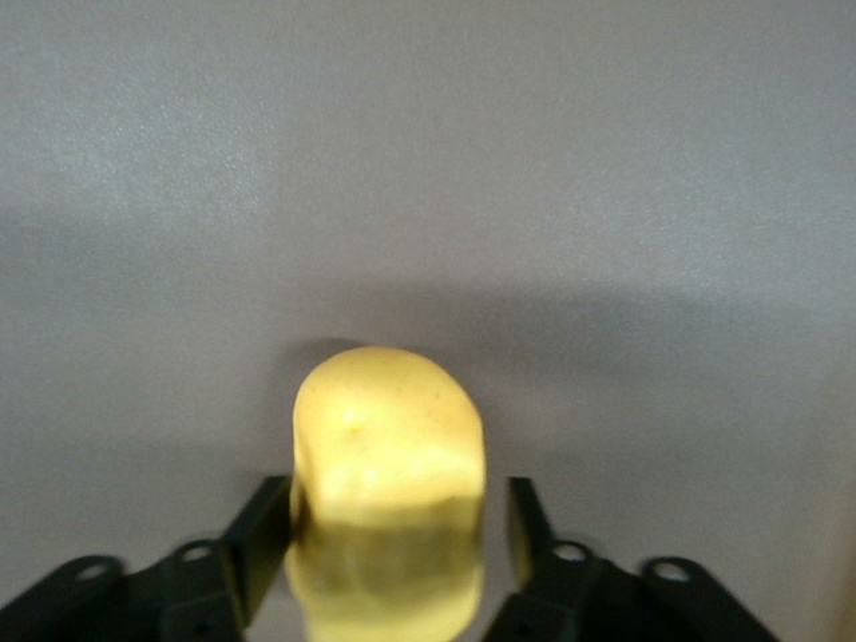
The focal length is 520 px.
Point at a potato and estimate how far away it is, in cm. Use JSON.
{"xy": [388, 495], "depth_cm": 13.5}
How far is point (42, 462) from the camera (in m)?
0.163
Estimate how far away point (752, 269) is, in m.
0.175
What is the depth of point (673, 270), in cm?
17.3
